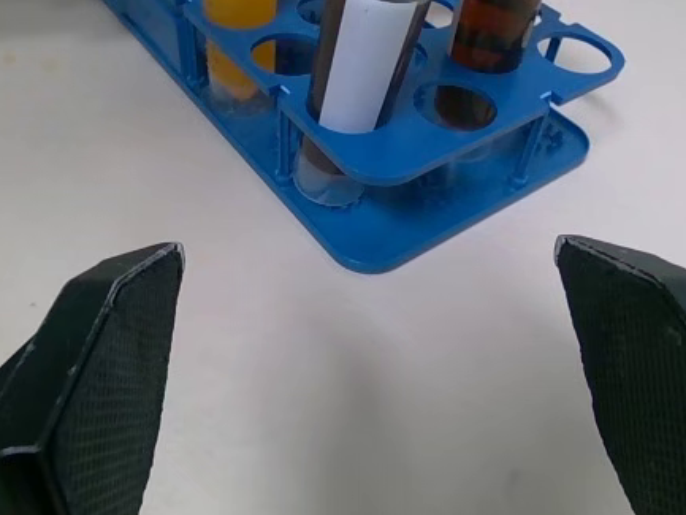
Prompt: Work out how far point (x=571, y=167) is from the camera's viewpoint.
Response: It's roughly 25.8 centimetres from the lens.

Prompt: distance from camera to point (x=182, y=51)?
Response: It's 25.5 centimetres away.

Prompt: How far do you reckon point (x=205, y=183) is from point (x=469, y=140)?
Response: I get 10.5 centimetres.

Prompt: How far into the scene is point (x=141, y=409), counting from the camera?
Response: About 8.1 centimetres.

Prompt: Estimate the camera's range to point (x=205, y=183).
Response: Roughly 24.3 centimetres.

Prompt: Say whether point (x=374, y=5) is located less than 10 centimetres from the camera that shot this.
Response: Nope.

